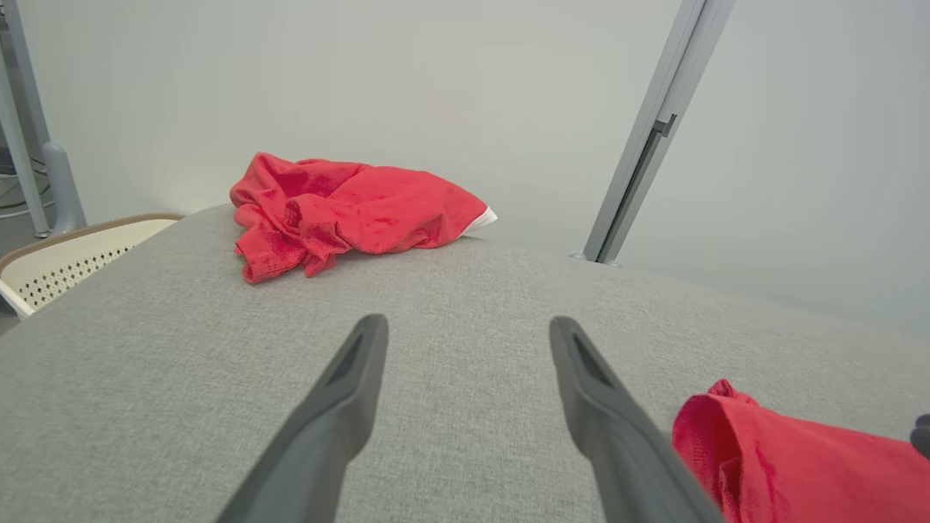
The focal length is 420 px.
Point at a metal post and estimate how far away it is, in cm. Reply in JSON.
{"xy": [15, 132], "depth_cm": 74.4}
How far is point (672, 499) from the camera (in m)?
0.062
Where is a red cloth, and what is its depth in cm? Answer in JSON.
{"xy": [322, 209], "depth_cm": 33.9}
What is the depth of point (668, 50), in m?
0.607
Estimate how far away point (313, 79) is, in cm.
66.2
